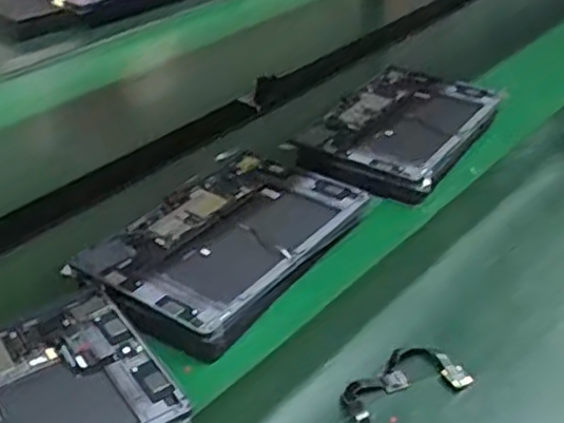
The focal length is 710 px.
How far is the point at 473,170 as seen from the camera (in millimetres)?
792

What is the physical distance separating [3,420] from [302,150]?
422mm

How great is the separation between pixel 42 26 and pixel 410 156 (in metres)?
0.684

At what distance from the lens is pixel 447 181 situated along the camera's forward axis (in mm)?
774

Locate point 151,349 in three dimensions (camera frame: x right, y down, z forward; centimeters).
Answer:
(-10.2, 10.8, 54.6)

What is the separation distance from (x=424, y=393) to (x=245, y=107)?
508 mm

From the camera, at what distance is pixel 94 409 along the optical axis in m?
0.490

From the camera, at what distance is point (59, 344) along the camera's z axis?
1.789 feet

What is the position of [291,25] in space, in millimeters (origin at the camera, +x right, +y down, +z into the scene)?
(23, -466, 1848)

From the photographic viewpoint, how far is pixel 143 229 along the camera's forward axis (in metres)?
0.670

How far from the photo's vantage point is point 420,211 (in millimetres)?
718

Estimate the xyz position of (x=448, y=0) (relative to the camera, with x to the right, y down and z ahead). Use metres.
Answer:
(0.328, -0.411, 1.443)

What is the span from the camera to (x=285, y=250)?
0.642 meters

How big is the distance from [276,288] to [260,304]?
0.023 metres

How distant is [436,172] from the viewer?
0.761 m

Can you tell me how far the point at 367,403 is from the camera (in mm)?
521
